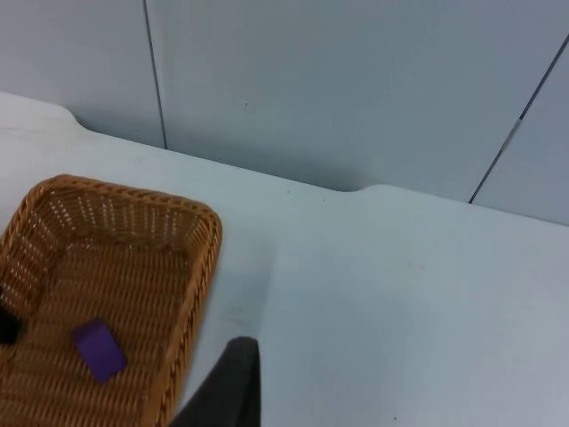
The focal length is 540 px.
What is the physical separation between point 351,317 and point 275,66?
0.907 feet

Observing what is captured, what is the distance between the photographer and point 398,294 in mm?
594

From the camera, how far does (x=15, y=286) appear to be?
517 millimetres

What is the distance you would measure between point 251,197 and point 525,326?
33.8 centimetres

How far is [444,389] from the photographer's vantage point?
53.6 centimetres

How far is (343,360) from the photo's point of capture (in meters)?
0.545

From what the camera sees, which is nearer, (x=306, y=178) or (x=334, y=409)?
(x=334, y=409)

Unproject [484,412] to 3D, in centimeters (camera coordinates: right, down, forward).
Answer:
(19.4, 17.6, 52.6)

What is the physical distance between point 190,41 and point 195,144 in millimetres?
167

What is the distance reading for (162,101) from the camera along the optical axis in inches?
25.97

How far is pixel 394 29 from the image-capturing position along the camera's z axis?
1.639 feet

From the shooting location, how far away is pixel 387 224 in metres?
0.650

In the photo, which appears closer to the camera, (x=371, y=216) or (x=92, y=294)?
(x=92, y=294)

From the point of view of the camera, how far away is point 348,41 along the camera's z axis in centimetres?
52.2

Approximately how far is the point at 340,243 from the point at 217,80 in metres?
0.231

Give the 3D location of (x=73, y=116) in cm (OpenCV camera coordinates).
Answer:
(-27.6, -14.9, 71.7)
